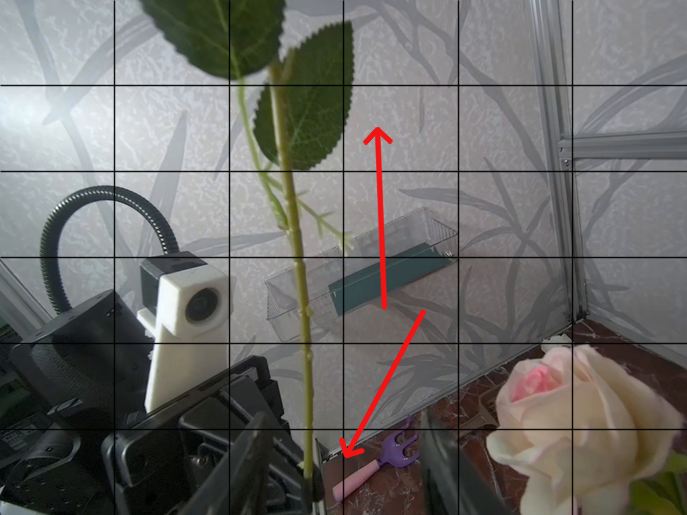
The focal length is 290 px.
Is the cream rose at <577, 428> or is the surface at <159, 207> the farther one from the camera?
The surface at <159, 207> is the farther one.
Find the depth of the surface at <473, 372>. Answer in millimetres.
Roughly 757 mm from the viewpoint.
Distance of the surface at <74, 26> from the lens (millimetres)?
413 mm, roughly.
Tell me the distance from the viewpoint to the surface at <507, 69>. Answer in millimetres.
Depth: 557 mm.
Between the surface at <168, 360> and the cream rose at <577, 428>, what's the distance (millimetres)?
Estimated: 209 mm.
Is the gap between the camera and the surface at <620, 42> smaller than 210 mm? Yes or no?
No
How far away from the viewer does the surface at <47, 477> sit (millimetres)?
Maybe 199 mm.
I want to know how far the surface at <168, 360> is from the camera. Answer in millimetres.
Estimated at 167 mm.
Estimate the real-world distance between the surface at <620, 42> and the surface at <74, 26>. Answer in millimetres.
Just about 816 mm.
